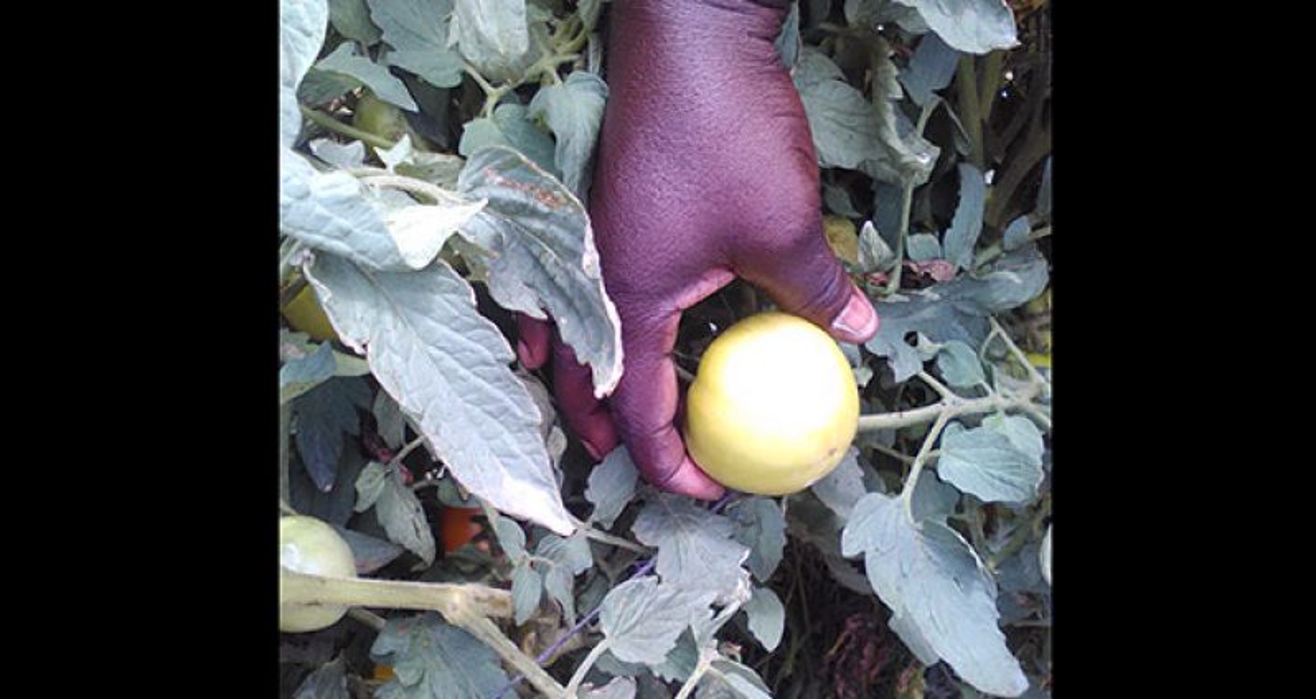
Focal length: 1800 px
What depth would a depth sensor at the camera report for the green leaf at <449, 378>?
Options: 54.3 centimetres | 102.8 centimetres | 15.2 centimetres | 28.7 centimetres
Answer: 54.3 centimetres
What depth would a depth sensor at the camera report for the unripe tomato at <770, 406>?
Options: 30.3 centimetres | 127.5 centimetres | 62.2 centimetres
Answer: 62.2 centimetres
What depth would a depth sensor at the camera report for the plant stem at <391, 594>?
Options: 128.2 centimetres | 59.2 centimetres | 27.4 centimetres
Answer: 59.2 centimetres
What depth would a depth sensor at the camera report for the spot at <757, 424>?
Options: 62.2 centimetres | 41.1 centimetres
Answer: 62.2 centimetres
